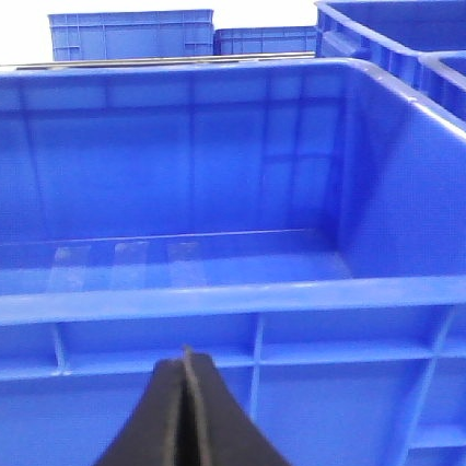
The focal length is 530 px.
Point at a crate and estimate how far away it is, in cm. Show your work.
Pixel: (147, 33)
Endpoints: (52, 37), (213, 32)
Apparent size = √((213 − 52)² + (37 − 32)²) = 161 px
Actual size ≈ 36.3 cm
Depth = focal length × actual size ÷ apparent size = 530 × 36.3 ÷ 161 = 119.5 cm
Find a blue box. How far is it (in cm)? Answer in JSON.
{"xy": [39, 230], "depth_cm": 49.0}
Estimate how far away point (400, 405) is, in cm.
20.1
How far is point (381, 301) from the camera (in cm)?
16.5
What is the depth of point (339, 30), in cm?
61.2
